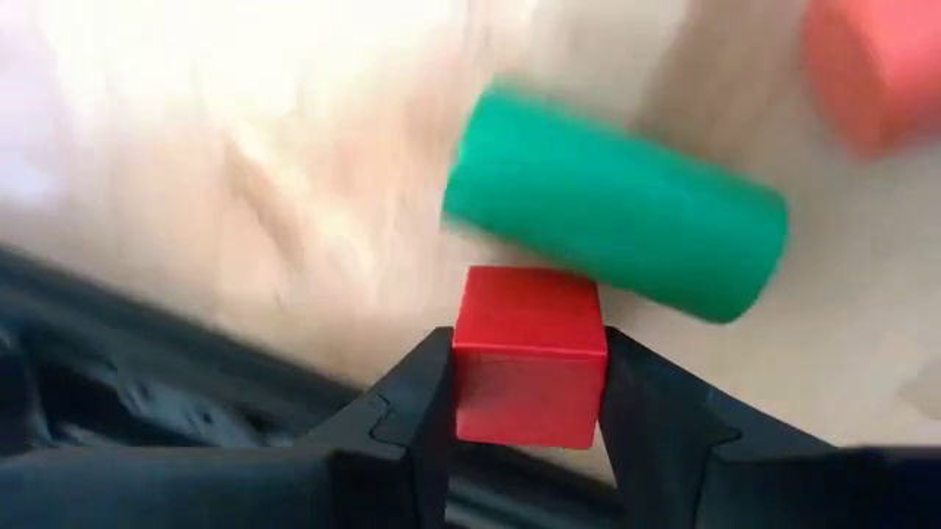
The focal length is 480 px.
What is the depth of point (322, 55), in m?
0.11
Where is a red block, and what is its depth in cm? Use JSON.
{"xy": [875, 66], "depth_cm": 7.2}
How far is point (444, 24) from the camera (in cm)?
9.9
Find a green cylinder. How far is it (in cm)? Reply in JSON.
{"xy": [618, 221], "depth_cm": 8.3}
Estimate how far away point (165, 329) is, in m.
0.15
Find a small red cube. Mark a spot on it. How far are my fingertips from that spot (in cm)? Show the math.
Where the fingertips would meet: at (518, 352), depth ≈ 11.0 cm
Small red cube: at (531, 373), depth ≈ 9.1 cm
Forward = object depth - fingertip depth = 9.1 - 11.0 = -1.9 cm
Right of the fingertips ≈ 0.1 cm
Down from the fingertips ≈ 0.1 cm
Distance = sqrt(forward^2 + right^2 + down^2) = sqrt((-1.9)^2 + 0.1^2 + 0.1^2) = 1.9 cm
